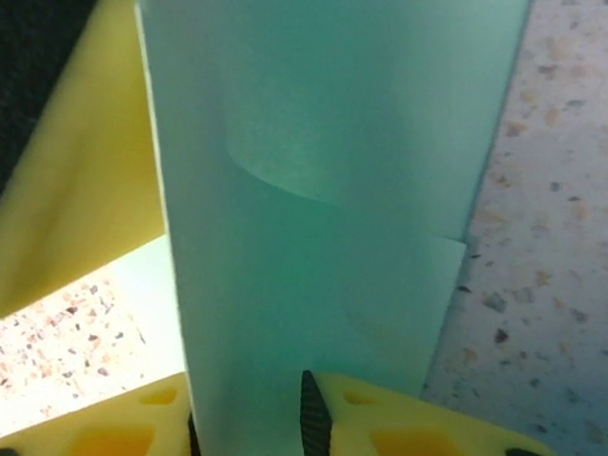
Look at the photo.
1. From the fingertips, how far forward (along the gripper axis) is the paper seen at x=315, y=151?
Roughly 1.9 cm
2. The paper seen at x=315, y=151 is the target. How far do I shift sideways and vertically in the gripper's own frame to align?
Right: 1.0 cm, up: 4.0 cm
